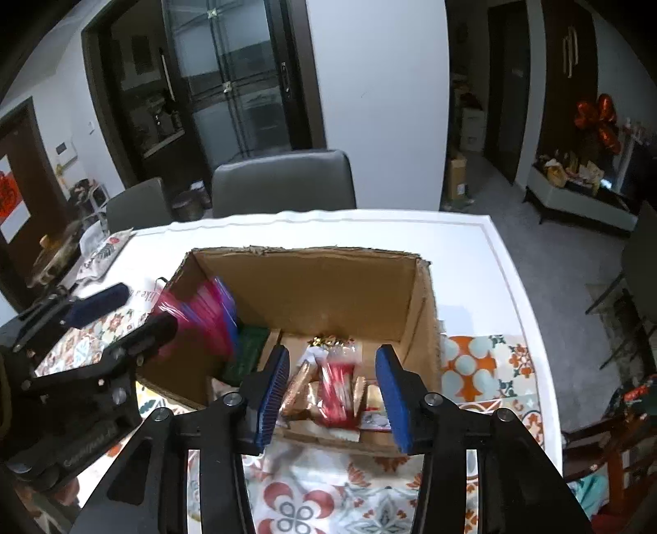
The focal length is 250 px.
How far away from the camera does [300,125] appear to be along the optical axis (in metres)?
1.10

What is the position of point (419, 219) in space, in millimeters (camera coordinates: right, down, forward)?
(174, -127, 473)

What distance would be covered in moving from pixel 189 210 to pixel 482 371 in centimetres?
229.1

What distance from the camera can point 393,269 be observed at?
20.6cm

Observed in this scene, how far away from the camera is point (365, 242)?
1.459 feet

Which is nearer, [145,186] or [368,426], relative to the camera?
[368,426]

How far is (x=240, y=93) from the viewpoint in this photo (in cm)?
98.3

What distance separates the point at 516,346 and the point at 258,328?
0.35m

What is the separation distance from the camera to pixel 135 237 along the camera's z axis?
607 mm

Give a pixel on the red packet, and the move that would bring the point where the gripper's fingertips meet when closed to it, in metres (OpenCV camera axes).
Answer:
(339, 388), offset (0.006, 0.067, 0.105)

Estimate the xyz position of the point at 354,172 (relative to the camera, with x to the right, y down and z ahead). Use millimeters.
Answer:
(114, -562, 1198)

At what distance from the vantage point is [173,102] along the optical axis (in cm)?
202.2

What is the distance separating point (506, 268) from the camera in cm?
36.3

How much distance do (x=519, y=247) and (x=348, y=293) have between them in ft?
5.68

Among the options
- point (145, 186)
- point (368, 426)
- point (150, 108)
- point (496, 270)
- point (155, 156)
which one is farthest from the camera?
point (150, 108)

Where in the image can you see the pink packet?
[201,316]

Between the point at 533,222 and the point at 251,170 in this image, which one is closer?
the point at 251,170

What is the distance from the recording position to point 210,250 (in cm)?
23.2

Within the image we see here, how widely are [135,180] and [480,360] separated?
2180 millimetres
